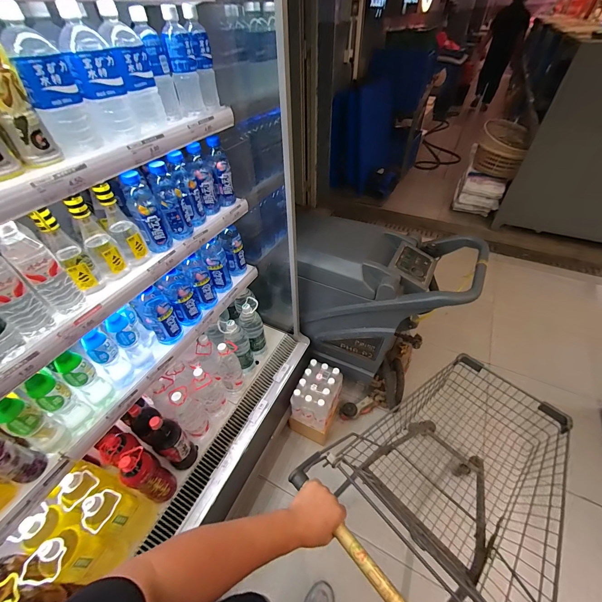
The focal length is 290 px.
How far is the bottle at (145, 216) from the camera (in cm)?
75.8
